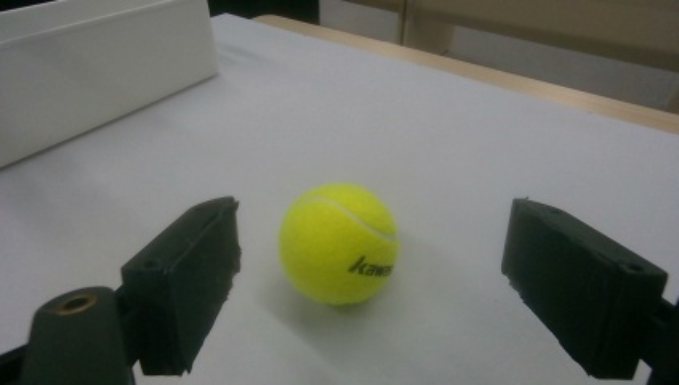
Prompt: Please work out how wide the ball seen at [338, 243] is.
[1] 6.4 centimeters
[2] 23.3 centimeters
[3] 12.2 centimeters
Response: 1

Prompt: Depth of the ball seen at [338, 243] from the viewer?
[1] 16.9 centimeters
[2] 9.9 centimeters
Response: 1

